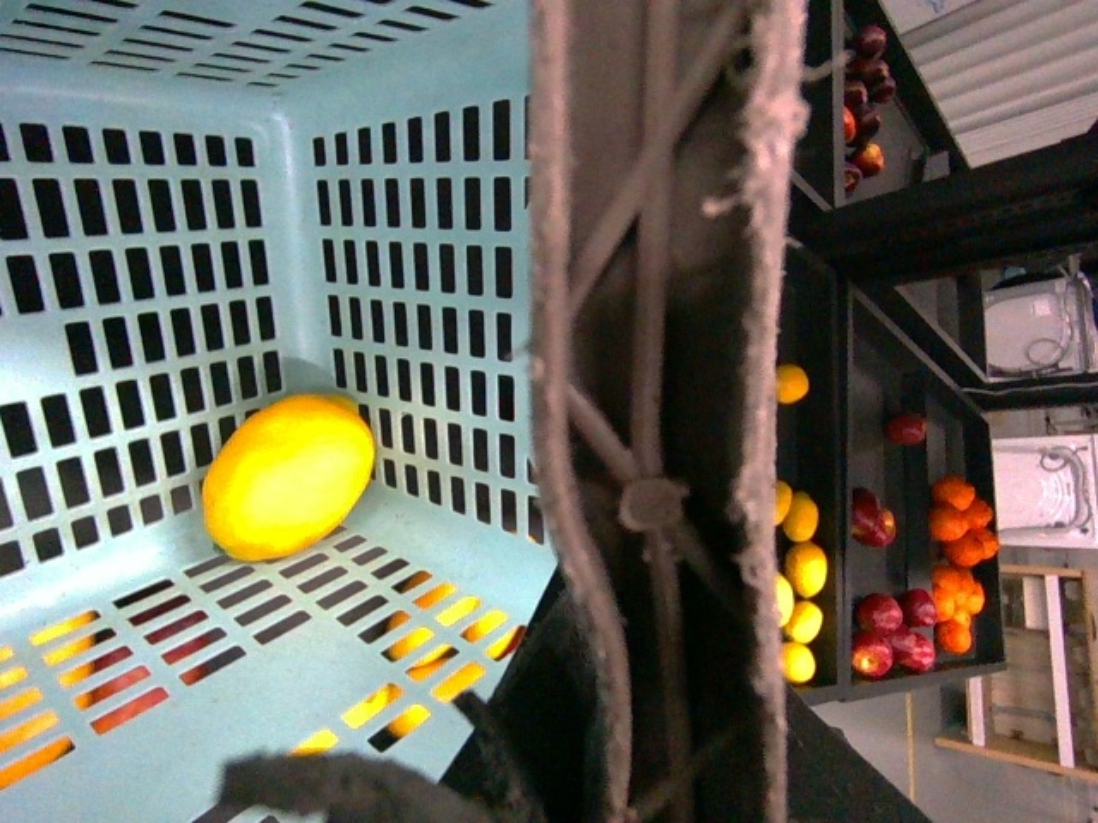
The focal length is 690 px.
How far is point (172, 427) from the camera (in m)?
0.29
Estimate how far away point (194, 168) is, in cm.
27.6
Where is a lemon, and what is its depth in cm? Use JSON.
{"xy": [287, 475], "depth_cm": 29.4}
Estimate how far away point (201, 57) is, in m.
0.23
